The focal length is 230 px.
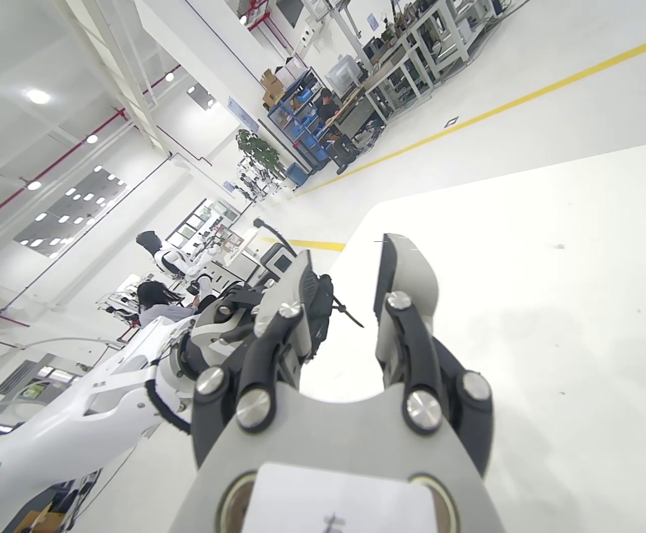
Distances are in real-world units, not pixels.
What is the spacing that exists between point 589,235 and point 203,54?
535.0 cm

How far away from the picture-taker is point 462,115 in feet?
7.453

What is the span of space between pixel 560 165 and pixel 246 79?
5.145m

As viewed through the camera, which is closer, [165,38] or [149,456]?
[149,456]

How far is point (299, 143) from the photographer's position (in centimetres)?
469.6

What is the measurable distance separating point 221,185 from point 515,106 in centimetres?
645.6

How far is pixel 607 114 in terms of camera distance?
46.44 inches

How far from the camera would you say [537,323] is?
269mm

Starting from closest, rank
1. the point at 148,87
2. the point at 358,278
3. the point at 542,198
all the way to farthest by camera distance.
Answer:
the point at 542,198 < the point at 358,278 < the point at 148,87

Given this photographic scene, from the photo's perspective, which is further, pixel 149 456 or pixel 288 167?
pixel 288 167

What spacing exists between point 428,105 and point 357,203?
5.890 ft

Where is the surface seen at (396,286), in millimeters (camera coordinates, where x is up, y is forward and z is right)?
(-16, 99, 24)

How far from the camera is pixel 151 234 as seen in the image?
2.479 m

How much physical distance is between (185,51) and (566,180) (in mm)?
5456

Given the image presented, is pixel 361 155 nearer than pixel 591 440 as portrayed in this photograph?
No

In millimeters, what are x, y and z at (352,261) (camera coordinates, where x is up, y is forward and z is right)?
(-34, 643, 28)

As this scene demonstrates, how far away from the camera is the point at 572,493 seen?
0.600ft

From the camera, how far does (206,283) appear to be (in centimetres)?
266.0

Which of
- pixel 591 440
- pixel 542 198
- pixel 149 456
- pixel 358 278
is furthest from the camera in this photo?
pixel 149 456

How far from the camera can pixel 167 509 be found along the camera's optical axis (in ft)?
5.010

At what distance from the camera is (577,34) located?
1.745 m

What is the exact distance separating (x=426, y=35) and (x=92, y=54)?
5999 millimetres

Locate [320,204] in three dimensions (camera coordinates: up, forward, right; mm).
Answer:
(746, 3744, -369)
